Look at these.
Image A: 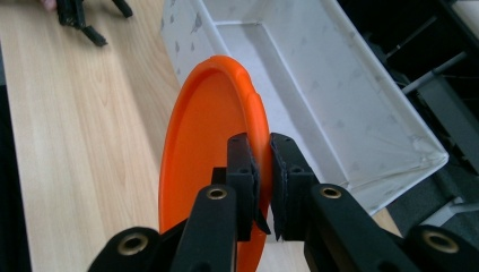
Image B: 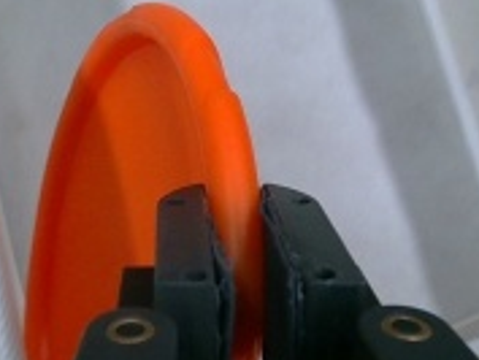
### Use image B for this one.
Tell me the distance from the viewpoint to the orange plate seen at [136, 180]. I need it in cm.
About 18.5 cm

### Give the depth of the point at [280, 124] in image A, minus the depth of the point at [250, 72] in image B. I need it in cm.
19.4 cm

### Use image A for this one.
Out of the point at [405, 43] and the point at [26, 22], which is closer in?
The point at [26, 22]

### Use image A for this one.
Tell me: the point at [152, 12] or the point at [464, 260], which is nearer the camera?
The point at [464, 260]

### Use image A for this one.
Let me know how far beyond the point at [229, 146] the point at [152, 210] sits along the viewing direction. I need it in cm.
About 27.4 cm

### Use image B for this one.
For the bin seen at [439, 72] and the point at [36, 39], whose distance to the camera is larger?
The bin seen at [439, 72]

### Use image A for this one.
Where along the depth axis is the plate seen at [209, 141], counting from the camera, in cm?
About 19.8 cm

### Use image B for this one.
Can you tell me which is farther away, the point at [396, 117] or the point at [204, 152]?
The point at [396, 117]

